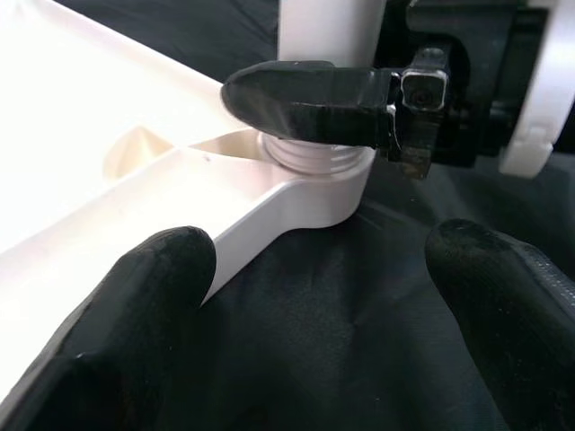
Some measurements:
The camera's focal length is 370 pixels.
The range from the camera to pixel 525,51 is 0.089 m.
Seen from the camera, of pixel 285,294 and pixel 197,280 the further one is pixel 285,294.
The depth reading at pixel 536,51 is 0.088 m.
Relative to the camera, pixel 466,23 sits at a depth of 0.093 m.
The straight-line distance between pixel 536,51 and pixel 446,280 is 0.059 m.
